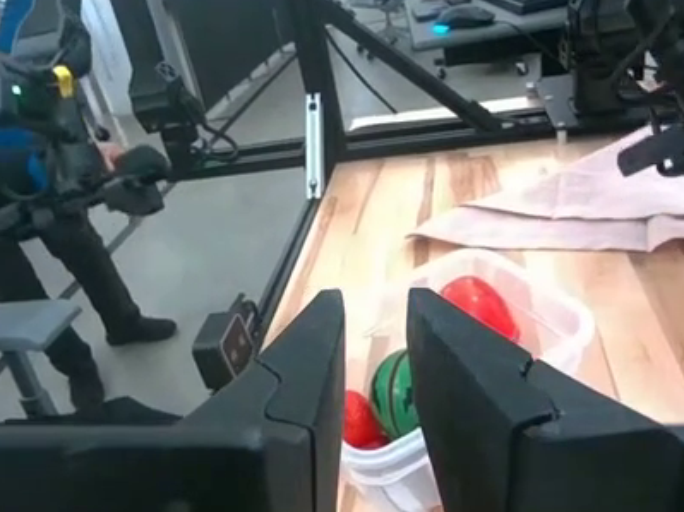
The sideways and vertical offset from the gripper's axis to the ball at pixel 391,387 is 0.033 metres right and 0.168 metres down.
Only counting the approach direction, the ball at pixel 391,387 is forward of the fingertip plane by 0.193 metres.
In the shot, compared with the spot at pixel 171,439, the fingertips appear higher.
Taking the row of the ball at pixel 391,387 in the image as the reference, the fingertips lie above it.
